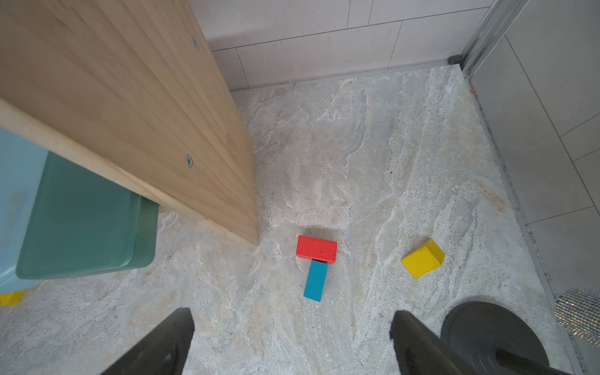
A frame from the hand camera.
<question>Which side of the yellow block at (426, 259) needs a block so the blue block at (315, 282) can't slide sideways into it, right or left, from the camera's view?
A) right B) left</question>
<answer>B)</answer>
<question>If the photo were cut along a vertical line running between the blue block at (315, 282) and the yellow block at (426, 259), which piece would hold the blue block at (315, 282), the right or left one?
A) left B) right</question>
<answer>A)</answer>
